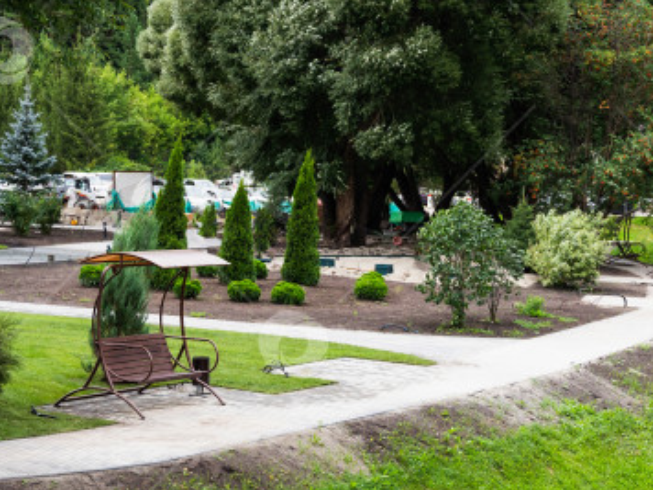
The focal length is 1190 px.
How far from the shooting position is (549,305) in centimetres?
2351

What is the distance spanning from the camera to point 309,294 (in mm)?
24186

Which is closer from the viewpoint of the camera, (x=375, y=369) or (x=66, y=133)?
(x=375, y=369)

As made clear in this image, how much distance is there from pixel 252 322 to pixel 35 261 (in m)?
10.8

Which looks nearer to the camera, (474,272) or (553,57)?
(474,272)

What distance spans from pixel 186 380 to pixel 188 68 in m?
23.2

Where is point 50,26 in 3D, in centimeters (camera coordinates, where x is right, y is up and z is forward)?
(-264, 209, 1159)

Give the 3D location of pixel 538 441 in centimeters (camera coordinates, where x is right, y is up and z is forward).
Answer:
(243, -225, 1357)

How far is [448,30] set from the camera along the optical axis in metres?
30.5

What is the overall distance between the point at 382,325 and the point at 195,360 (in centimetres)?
682

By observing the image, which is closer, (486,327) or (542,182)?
(486,327)

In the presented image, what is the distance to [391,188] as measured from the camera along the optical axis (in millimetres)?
38394

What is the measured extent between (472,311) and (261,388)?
8774mm

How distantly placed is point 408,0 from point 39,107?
102ft

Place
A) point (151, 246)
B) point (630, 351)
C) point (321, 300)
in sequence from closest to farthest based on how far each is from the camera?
point (151, 246) → point (630, 351) → point (321, 300)

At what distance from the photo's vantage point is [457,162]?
32507 mm

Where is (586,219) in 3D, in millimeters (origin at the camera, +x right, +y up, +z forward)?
(5883, 582, 26736)

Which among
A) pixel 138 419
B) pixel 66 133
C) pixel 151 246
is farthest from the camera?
pixel 66 133

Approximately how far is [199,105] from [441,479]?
84.3 ft

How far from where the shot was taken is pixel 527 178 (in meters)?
31.1

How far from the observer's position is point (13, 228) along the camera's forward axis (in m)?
37.3

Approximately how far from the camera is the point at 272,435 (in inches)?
461

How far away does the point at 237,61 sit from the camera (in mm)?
32998
